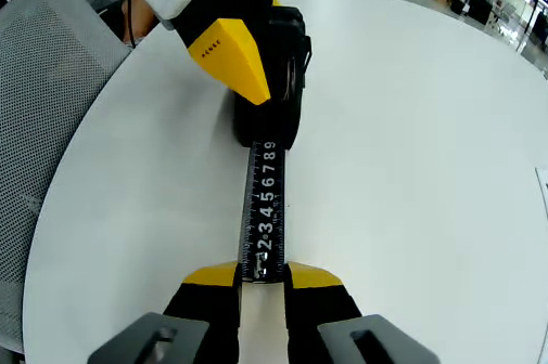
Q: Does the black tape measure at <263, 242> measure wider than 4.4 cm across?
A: No
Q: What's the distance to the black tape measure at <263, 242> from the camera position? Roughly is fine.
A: About 5 in.
